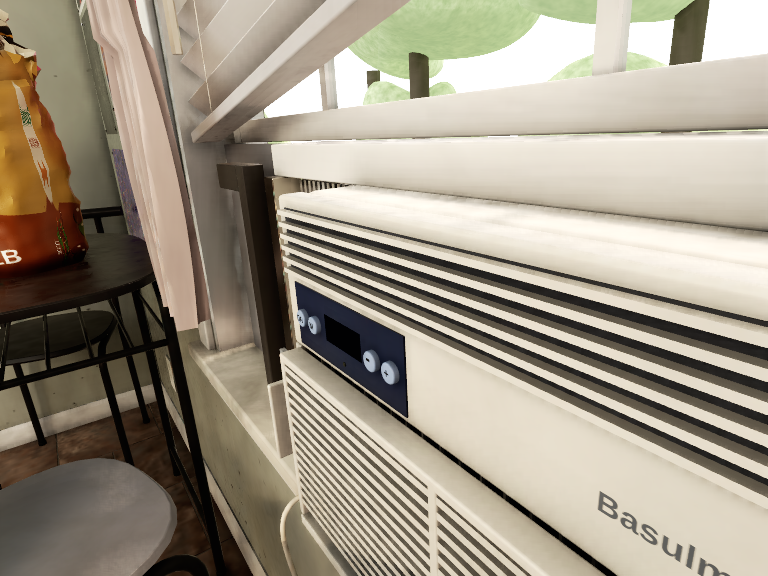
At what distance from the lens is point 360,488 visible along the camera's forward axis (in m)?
0.373

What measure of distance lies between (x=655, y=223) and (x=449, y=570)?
0.749 ft

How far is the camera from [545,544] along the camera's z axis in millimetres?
236

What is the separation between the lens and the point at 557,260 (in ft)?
0.667

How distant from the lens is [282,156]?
0.596 metres

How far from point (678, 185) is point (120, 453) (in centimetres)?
180.3

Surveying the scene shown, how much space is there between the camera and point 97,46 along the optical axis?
4.337ft

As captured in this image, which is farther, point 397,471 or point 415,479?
point 397,471

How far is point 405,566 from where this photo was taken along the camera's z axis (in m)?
0.342

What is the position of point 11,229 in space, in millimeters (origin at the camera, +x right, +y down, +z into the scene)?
(-658, -103, 853)

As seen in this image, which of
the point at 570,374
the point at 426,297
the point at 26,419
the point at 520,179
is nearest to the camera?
the point at 570,374

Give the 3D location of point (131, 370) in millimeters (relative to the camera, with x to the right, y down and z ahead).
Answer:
(-878, 287, 1681)

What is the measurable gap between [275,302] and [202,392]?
2.095 ft

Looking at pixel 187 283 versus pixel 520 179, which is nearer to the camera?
pixel 520 179

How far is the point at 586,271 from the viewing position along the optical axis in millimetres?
193

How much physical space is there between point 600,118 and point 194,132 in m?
0.671

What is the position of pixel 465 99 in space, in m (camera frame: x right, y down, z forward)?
(0.066, -0.153, 0.394)

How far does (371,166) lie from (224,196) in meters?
0.522

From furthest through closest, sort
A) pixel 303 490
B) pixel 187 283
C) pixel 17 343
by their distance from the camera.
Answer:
pixel 17 343 → pixel 187 283 → pixel 303 490

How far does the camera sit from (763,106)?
23.6 cm

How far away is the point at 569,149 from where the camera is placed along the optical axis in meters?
0.274

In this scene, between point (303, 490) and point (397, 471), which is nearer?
point (397, 471)

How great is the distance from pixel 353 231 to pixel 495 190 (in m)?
0.100
